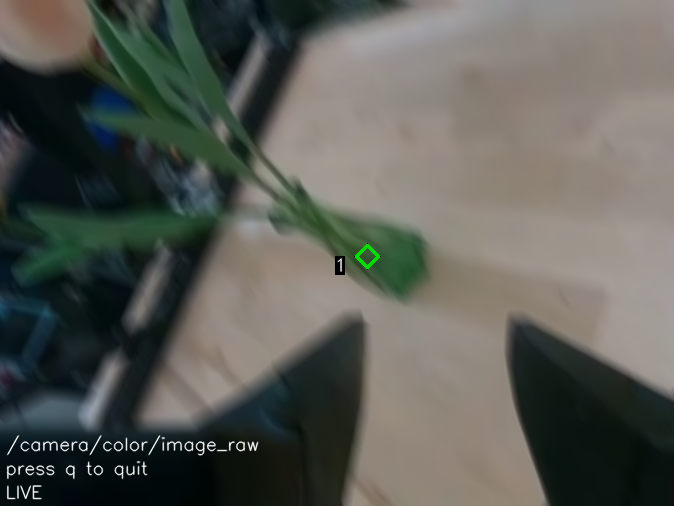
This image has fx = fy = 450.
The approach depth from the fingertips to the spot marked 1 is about 0.239 m.
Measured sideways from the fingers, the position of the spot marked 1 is 0.034 m to the left.
